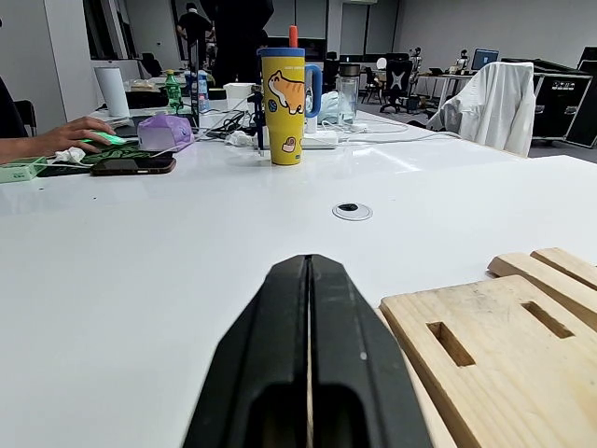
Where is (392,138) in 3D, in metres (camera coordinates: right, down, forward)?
(0.258, -0.312, 0.832)

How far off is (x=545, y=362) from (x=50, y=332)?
0.360 metres

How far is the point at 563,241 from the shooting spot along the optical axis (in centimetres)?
34.8

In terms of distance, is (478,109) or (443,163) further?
(478,109)

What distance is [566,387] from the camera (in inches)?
6.45

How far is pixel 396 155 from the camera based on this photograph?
0.681 meters

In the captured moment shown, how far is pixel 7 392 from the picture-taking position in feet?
0.599

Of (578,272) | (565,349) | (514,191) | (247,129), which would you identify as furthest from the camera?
(247,129)

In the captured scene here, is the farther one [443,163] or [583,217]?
[443,163]

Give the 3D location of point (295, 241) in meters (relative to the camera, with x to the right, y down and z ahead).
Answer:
(-0.012, -0.004, 0.342)

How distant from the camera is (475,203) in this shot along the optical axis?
1.440 ft

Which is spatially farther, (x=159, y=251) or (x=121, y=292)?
(x=159, y=251)

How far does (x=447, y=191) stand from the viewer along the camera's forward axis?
0.480m

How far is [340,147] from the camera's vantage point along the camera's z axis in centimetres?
74.9

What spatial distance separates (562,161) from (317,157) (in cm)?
55.1

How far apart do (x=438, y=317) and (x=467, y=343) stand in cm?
2.5

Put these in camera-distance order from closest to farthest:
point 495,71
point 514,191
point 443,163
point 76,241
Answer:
point 76,241 < point 514,191 < point 443,163 < point 495,71

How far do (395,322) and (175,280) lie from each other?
0.691 ft

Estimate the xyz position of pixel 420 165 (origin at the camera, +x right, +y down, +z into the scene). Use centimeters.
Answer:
(24.7, -16.9, 60.5)

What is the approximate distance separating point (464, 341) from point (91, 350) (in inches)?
10.60

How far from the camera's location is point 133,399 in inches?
7.19

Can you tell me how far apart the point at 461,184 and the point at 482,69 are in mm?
1136

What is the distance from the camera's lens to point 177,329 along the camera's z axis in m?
0.231
